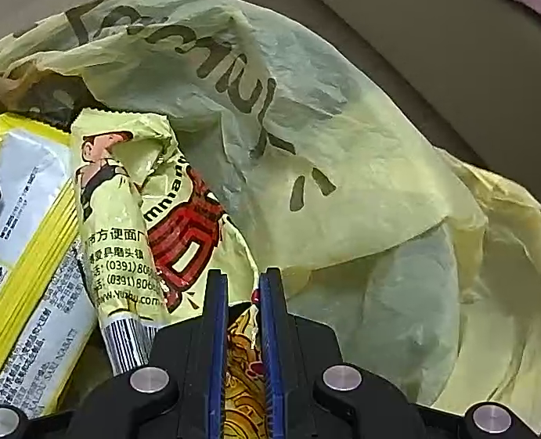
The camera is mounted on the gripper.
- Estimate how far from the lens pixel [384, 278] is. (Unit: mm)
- 123 millimetres
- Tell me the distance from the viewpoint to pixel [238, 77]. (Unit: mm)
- 157 millimetres
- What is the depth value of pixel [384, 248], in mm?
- 124 millimetres
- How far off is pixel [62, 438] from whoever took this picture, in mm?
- 70 millimetres
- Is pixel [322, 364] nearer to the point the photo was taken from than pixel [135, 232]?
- Yes
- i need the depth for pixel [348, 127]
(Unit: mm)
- 137 millimetres
